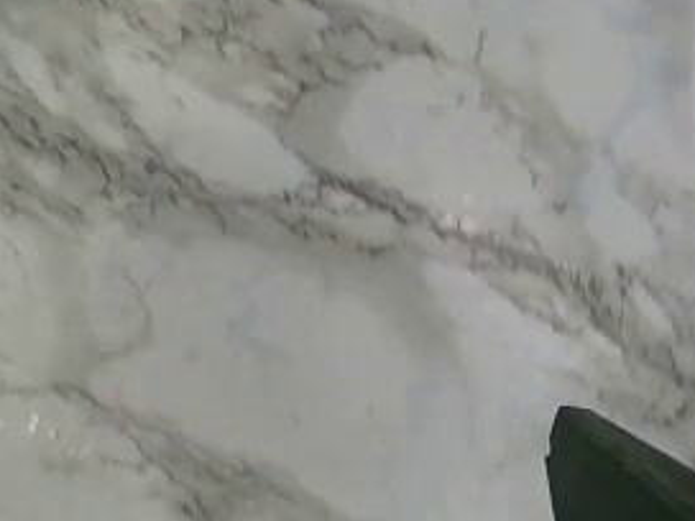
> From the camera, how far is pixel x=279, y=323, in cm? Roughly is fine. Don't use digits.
Thirty-two centimetres
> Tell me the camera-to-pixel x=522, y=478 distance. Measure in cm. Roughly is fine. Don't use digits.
Thirty-two centimetres
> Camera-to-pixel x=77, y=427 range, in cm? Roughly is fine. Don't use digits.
Thirty-two centimetres
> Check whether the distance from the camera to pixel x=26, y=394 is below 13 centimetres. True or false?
False
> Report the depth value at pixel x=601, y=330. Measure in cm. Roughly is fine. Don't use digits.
Thirty-two centimetres
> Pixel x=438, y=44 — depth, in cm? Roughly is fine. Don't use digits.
Thirty-two centimetres
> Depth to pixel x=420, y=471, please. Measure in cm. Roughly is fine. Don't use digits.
Thirty-two centimetres
